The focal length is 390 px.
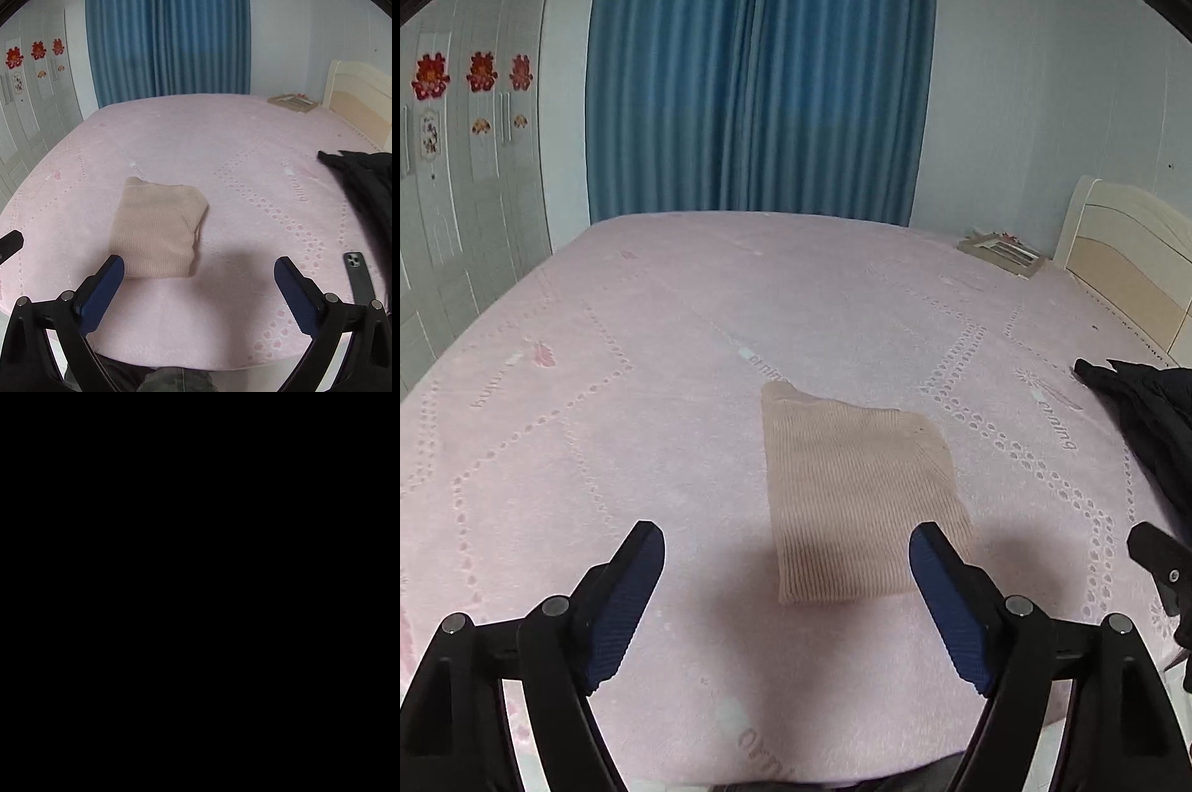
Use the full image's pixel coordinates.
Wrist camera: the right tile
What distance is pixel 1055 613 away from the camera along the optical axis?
320mm

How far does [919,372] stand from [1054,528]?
35.3 cm

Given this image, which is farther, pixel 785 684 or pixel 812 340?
pixel 812 340

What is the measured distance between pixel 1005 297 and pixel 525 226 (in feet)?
8.080

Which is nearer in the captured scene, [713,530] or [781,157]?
[713,530]

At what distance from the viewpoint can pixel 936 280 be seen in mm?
1080

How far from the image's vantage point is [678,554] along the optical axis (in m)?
0.365

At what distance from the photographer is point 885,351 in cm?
71.5

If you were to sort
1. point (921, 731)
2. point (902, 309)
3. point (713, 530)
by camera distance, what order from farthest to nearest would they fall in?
point (902, 309), point (713, 530), point (921, 731)

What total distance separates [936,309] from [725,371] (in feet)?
1.877

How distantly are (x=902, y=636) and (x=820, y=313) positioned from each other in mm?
644

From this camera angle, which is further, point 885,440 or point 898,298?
point 898,298

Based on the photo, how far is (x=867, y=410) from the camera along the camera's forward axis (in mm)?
549

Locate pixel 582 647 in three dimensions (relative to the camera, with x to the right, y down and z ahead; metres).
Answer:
(-0.043, 0.050, 0.058)

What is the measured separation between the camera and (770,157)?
1832 mm

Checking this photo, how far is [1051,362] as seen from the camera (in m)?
0.781

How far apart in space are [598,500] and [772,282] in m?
0.681

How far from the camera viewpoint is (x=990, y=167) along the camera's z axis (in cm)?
190.4

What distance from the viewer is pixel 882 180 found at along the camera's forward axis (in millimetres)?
1954

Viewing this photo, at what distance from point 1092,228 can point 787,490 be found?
191.4cm

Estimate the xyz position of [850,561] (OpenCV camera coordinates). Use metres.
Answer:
(0.056, 0.166, 0.369)

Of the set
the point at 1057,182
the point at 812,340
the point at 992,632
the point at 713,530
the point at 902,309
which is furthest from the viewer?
the point at 1057,182

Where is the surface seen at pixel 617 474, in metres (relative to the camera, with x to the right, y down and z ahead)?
(-0.219, 0.094, 0.438)
